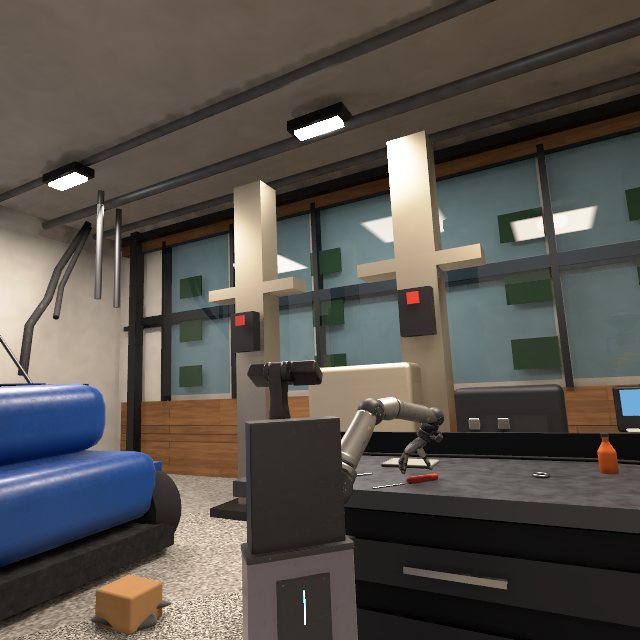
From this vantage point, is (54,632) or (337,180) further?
(337,180)

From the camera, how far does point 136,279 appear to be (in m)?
7.43

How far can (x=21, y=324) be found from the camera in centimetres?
638.4

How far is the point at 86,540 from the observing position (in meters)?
3.05

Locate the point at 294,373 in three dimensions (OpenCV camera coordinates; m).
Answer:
(-0.074, 0.156, 1.301)

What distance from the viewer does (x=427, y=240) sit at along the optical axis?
12.759 ft

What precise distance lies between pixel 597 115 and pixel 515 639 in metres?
4.93

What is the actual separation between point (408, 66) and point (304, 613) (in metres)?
4.17

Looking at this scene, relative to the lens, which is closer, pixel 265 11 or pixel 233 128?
pixel 265 11

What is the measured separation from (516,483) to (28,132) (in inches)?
214.20

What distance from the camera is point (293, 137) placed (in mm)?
4559

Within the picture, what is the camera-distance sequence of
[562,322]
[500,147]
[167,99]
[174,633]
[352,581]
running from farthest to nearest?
1. [500,147]
2. [562,322]
3. [167,99]
4. [174,633]
5. [352,581]

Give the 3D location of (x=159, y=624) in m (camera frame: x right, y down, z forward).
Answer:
(-0.850, 1.613, 2.362)

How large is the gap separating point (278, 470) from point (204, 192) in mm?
5754

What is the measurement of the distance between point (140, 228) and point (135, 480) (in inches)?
205.94

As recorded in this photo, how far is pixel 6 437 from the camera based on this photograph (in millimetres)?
2929

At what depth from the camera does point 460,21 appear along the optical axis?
11.308 ft

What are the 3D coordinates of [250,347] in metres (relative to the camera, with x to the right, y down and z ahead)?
(-0.698, 0.276, 4.481)

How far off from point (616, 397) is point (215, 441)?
4.98m

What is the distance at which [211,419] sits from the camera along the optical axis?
6.54 meters

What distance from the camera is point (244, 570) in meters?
1.05

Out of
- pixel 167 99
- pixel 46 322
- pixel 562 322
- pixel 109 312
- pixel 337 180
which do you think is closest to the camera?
pixel 167 99

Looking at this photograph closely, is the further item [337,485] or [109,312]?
[109,312]
